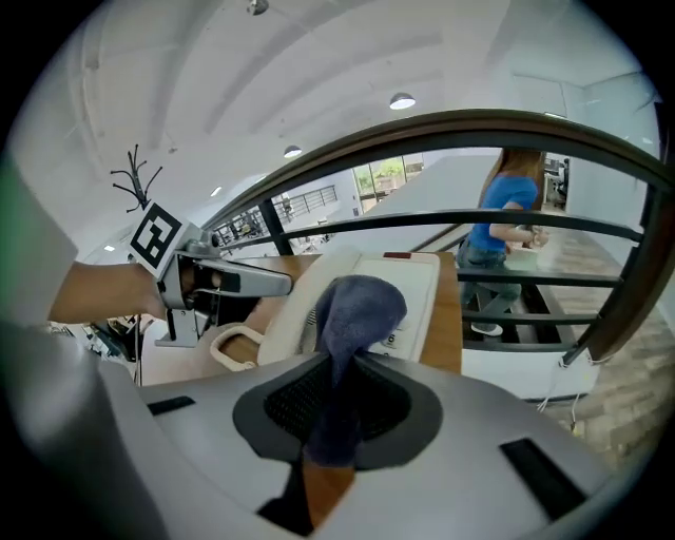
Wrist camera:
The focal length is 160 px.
The dark blue cloth at x=357, y=309 is at a depth of 0.111 m.
Of the point at x=265, y=370 and the point at x=193, y=296, the camera is farther from the point at x=193, y=296.
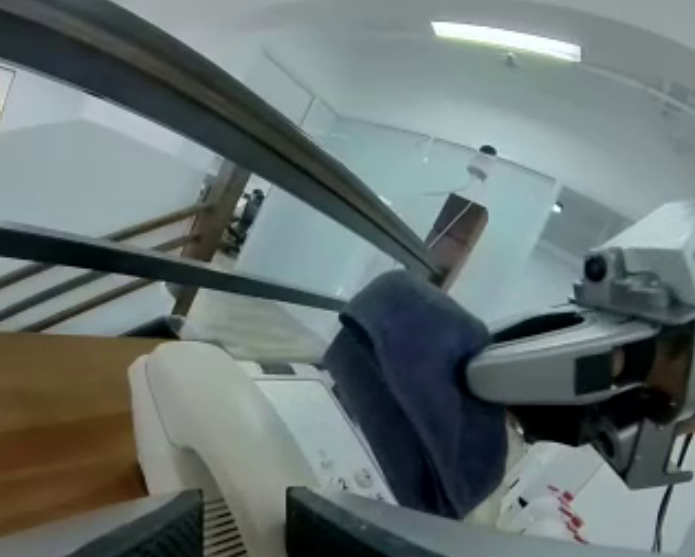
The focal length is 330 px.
The point at x=381, y=311 is at a depth of 0.179 m.
Of the point at x=502, y=148 and the bunched cloth at x=418, y=388, the camera is farther from the point at x=502, y=148.
